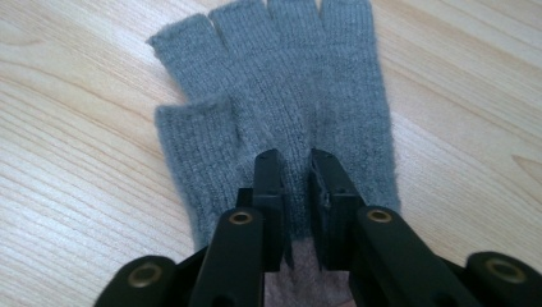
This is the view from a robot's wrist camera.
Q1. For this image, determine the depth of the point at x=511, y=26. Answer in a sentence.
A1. I'd estimate 13.5 centimetres.

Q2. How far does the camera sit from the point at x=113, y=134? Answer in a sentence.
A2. The camera is 11.9 centimetres from the point at x=113, y=134.

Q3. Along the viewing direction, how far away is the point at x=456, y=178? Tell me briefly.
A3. 12.2 centimetres, roughly.

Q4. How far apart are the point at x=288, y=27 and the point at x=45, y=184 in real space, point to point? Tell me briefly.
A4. Estimated: 11.9 centimetres.

